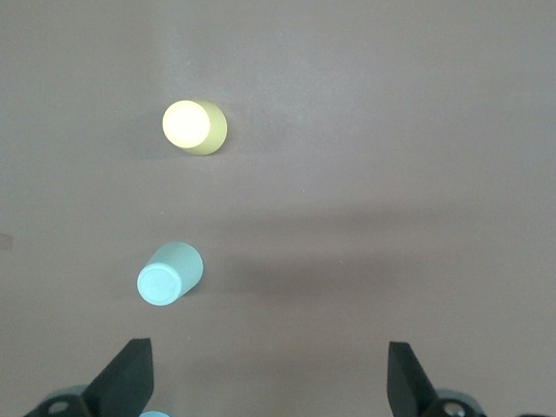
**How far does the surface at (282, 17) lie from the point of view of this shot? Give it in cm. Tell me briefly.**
The depth is 54.0 centimetres.

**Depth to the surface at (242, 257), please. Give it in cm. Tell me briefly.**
It's about 58.9 centimetres away.

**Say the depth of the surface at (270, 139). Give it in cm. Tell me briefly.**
About 56.3 centimetres from the camera.

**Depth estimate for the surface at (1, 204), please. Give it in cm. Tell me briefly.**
58.7 centimetres.

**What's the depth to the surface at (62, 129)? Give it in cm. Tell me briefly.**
About 57.0 centimetres from the camera.

